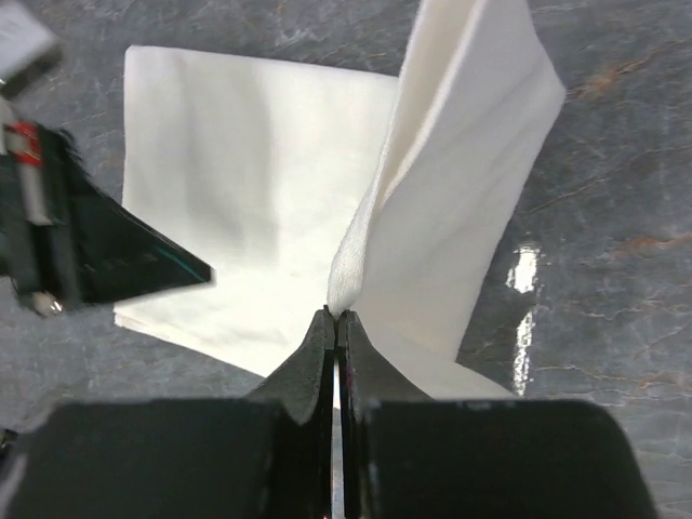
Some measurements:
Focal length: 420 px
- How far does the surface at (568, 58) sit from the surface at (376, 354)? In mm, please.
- 243 millimeters
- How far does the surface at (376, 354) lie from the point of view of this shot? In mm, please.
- 102 millimeters
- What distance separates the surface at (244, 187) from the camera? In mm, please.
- 334 millimeters
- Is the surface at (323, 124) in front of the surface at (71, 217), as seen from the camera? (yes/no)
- no
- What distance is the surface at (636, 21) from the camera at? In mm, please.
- 238 millimeters
